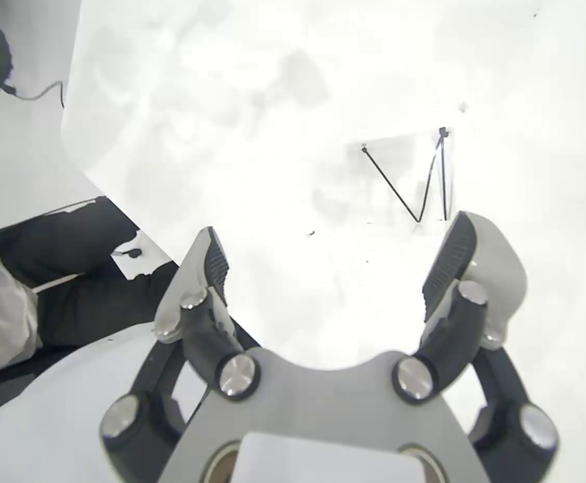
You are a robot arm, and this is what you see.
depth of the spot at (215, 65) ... 28.0cm.
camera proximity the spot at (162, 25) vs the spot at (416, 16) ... The spot at (416, 16).
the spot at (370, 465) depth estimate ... 4.9cm.
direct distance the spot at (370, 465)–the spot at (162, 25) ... 44.5cm.
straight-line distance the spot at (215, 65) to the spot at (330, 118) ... 16.6cm.
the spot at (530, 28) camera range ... 14.2cm.
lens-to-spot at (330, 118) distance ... 23.8cm.
